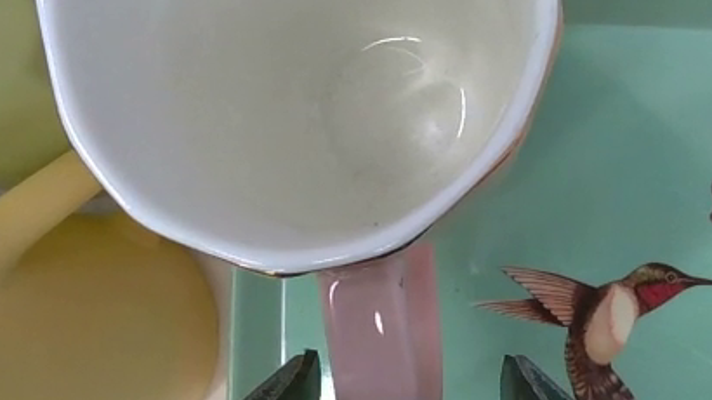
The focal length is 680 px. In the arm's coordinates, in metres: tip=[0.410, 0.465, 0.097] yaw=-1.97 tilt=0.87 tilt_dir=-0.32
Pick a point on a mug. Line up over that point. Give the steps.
Mug: pixel (44, 336)
Spot straight below the gripper: (411, 369)
Error right in the picture ≈ -0.083 m
Error up in the picture ≈ 0.006 m
Picture right, in the arm's axes = (cos(yaw), sin(yaw)) = (cos(-1.97), sin(-1.97)) = (-0.389, -0.921)
Picture up, in the arm's axes = (-sin(yaw), cos(yaw)) = (0.921, -0.389)
Move = error right × picture right + error up × picture up = -0.083 × (-0.389, -0.921) + 0.006 × (0.921, -0.389) = (0.038, 0.074) m
New position = tip + move = (0.410, 0.465) + (0.038, 0.074) = (0.448, 0.539) m
Distance to move = √(0.038² + 0.074²) = 0.083 m
Already lined up (within 0.02 m)? 0.083 ≥ 0.02, so no
